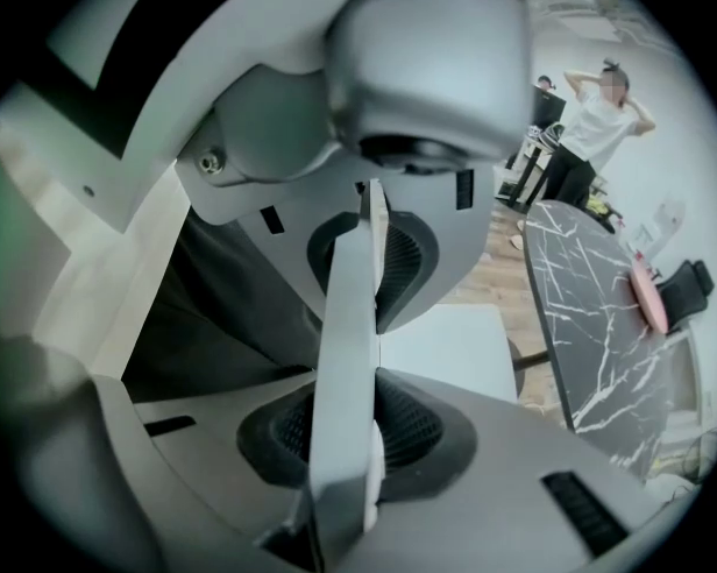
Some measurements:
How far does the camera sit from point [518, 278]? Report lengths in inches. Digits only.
39.9
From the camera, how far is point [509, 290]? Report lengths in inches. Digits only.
38.3
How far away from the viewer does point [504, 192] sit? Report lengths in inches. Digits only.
55.0
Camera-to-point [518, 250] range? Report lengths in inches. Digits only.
44.6
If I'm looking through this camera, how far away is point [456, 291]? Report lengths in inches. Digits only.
38.8
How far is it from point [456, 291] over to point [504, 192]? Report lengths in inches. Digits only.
56.7
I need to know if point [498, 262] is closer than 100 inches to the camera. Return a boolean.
true
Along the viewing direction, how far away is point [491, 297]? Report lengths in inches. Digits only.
37.6
